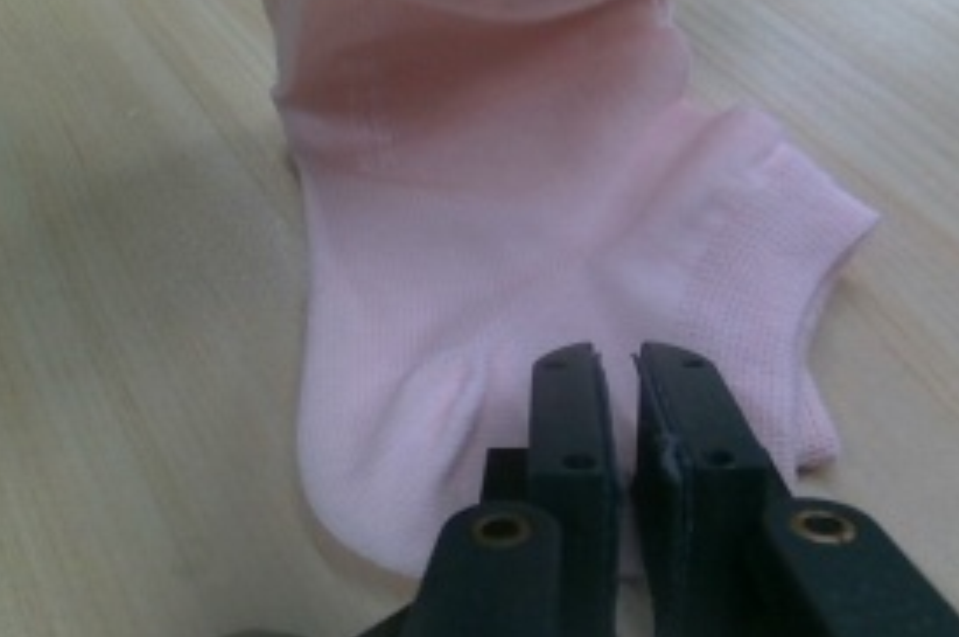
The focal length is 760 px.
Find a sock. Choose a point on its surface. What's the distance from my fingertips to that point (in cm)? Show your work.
Where the fingertips would meet: at (612, 407), depth ~ 11.2 cm
Sock: at (544, 211), depth ~ 13.0 cm
Forward = object depth - fingertip depth = 13.0 - 11.2 = 1.8 cm
Right of the fingertips ~ -1.0 cm
Down from the fingertips ~ -3.2 cm
Distance = sqrt(forward**2 + right**2 + down**2) = sqrt(1.8**2 + (-1.0)**2 + (-3.2)**2) = 3.8 cm
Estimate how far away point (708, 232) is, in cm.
12.0
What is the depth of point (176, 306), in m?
0.13
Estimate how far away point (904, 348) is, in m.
0.13
